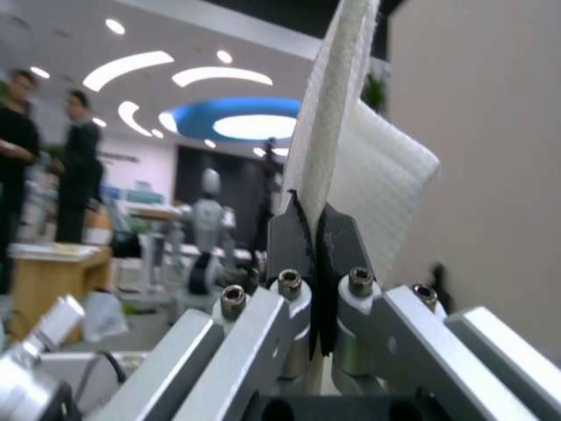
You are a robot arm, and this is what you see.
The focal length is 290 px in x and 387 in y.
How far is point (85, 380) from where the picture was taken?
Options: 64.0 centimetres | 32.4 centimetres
64.0 centimetres
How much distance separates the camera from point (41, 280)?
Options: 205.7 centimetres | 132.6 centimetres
205.7 centimetres
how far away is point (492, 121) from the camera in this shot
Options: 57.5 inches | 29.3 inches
57.5 inches
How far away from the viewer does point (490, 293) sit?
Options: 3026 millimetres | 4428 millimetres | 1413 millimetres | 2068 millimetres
1413 millimetres
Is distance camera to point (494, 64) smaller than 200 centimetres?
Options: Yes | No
Yes
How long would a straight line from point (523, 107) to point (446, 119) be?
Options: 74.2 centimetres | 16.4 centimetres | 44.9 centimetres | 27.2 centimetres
44.9 centimetres
